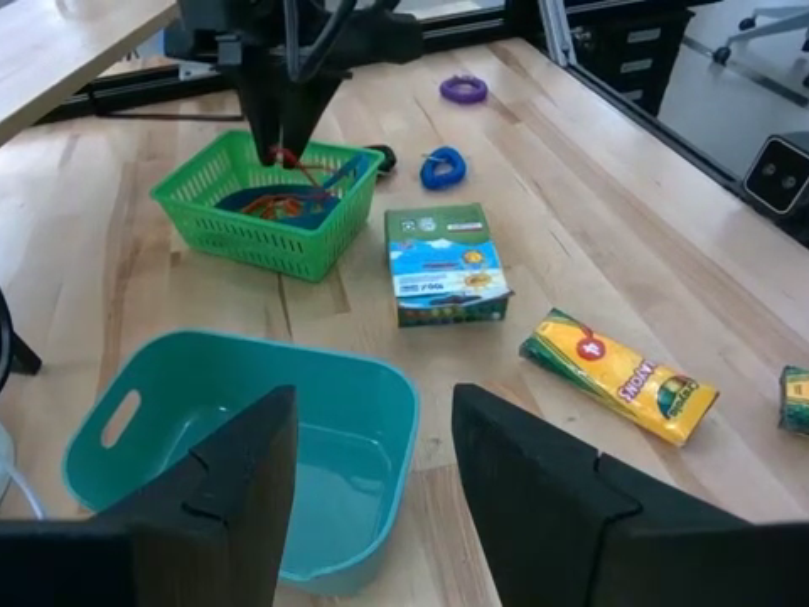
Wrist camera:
| L/R of the yellow crayon packet at [632, 385] w.r.t. gripper | right |
| forward reach from the jaw tips to the teal bin at [198, 373] (cm) | 18.0 |
| the yellow crayon packet at [632, 385] approach depth from fingertips (cm) | 16.1 |
| jaw tips to the crayon box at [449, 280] forward along the approach axis (cm) | 24.0 |
